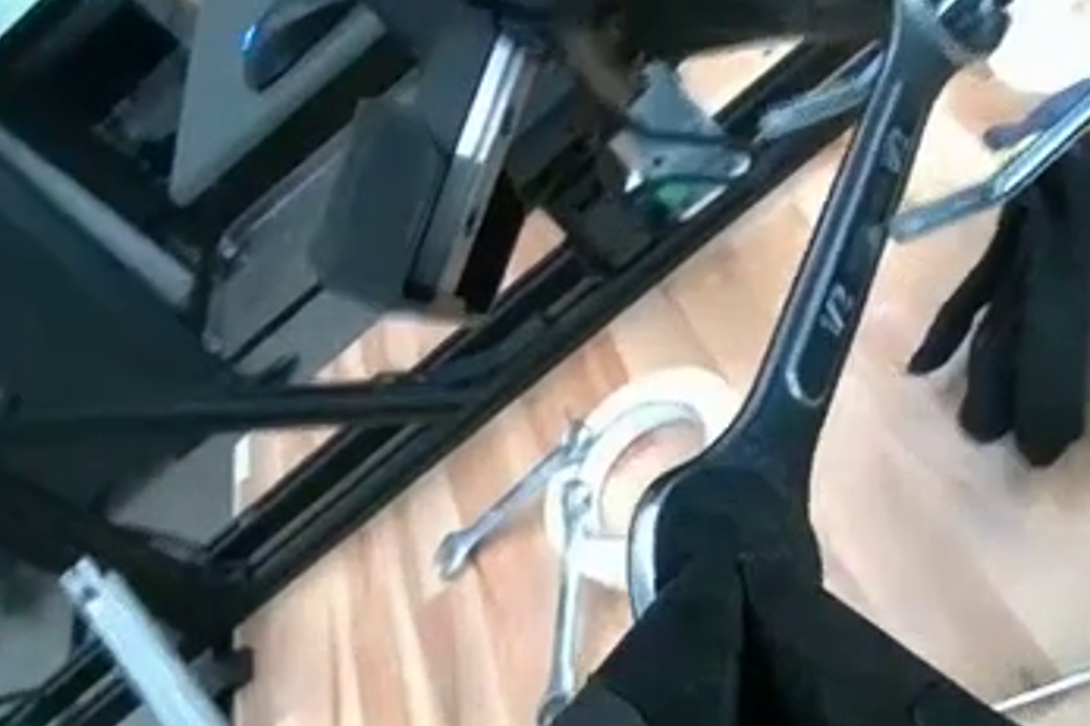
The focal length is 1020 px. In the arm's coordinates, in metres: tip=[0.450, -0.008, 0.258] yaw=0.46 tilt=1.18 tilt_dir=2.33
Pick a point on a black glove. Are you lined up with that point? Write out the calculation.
Black glove: pixel (1053, 290)
Going straight down, the gripper lands: below the image
Offset right in the image ≈ 0.022 m
Offset up in the image ≈ 0.231 m
Image right, in the arm's axes = (cos(yaw), sin(yaw)) = (cos(0.46), sin(0.46)) = (0.896, 0.444)
Image up, in the arm's axes = (-sin(yaw), cos(yaw)) = (-0.444, 0.896)
Move = offset right × image right + offset up × image up = 0.022 × (0.896, 0.444) + 0.231 × (-0.444, 0.896) = (-0.083, 0.217) m
Goal = tip + move = (0.450, -0.008) + (-0.083, 0.217) = (0.367, 0.209) m
Distance to move = √((-0.083)² + 0.217²) = 0.232 m
Lined up (within 0.02 m)? 0.232 ≥ 0.02, so no
